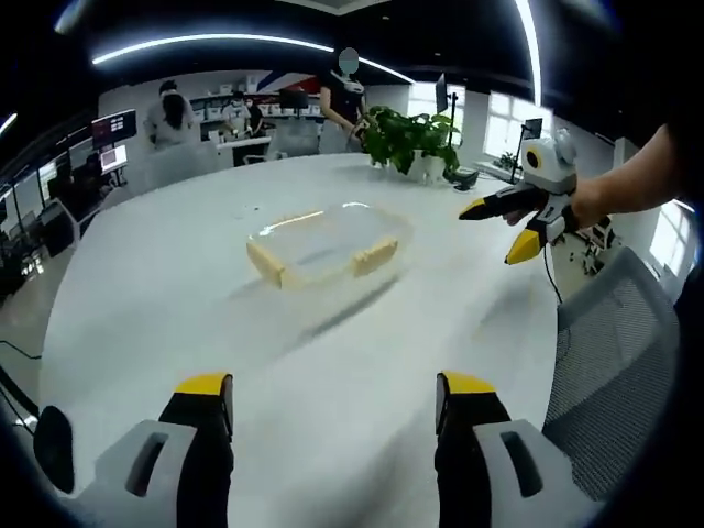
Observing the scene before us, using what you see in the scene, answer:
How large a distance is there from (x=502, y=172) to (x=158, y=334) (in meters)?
3.80

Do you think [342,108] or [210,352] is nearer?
[210,352]

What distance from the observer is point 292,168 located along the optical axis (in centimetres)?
84.9

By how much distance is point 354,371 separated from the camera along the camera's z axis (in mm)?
184

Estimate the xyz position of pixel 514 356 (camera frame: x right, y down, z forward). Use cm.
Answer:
(18.2, 9.8, 19.3)

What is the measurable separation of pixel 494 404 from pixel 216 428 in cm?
10.8

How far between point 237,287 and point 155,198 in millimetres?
670

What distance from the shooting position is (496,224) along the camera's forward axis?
1.713 ft

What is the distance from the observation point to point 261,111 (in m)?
3.63

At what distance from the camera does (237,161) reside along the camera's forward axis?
8.278 ft

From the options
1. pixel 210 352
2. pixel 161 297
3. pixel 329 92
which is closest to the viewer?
pixel 210 352

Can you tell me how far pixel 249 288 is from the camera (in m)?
0.26

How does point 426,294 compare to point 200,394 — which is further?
point 426,294

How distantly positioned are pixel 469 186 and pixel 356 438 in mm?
987

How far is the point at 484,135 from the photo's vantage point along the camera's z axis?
4.15 m

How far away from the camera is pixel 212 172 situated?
859mm

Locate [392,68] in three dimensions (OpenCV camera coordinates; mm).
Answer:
(1105, -4918, 4143)
